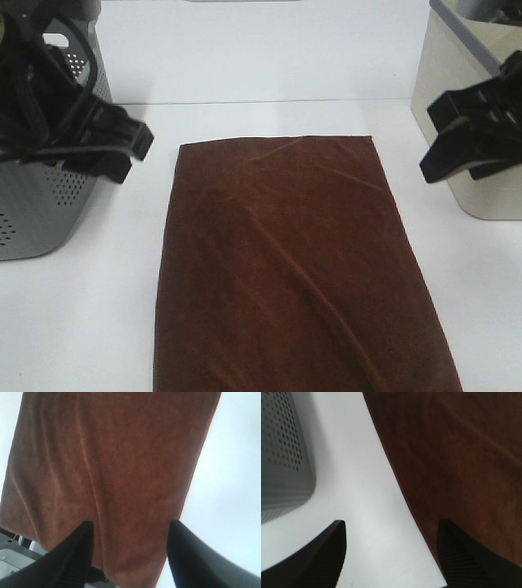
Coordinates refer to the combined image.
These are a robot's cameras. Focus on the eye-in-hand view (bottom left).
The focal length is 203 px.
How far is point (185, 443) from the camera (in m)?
0.306
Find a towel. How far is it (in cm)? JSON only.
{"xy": [114, 465], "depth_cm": 32.5}
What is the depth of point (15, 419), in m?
0.359
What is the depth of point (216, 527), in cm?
30.1
